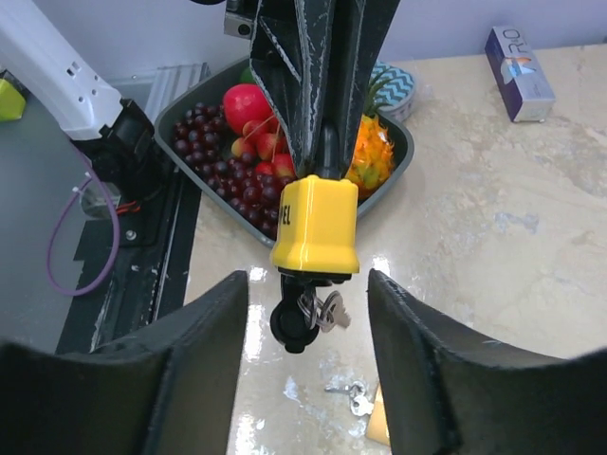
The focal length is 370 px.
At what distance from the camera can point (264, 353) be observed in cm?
43.5

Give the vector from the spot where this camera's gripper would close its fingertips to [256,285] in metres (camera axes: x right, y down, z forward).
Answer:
(-0.068, 0.049, 0.329)

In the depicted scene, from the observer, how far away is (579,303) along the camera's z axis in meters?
0.43

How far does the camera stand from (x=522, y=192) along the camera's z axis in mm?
508

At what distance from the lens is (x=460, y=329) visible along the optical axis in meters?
0.09

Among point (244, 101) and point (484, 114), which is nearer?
point (244, 101)

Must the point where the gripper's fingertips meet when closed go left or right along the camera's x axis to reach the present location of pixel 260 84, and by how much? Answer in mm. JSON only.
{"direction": "left", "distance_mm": 22}

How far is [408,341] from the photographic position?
0.305 ft

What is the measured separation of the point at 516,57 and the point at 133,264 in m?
0.66

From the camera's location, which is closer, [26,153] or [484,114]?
[484,114]

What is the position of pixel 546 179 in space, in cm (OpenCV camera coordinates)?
(32.9, -7.5, 51.5)

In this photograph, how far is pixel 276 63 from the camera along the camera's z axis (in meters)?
0.18

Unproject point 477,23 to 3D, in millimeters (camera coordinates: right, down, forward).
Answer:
(286, -361, 633)

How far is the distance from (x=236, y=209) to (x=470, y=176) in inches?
13.02

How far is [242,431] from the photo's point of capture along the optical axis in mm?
395

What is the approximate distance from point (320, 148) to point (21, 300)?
539 millimetres

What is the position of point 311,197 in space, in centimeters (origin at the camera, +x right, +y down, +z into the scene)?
(0.0, -1.2, 13.0)

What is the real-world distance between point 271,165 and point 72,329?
0.33m

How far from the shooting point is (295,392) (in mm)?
409

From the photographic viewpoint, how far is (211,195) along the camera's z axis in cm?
47.9

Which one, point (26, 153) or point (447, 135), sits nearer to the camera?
point (447, 135)

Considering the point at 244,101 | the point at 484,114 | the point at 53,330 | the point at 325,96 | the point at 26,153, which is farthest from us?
the point at 26,153

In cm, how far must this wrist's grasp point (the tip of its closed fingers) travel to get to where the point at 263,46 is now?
11.2

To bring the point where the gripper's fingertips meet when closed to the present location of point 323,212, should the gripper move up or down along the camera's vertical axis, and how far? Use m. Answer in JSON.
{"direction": "up", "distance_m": 0.025}

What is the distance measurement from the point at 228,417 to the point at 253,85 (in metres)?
0.53

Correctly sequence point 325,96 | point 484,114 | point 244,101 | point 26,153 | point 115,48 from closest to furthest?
1. point 325,96
2. point 244,101
3. point 484,114
4. point 26,153
5. point 115,48

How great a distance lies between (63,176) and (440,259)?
0.59 metres
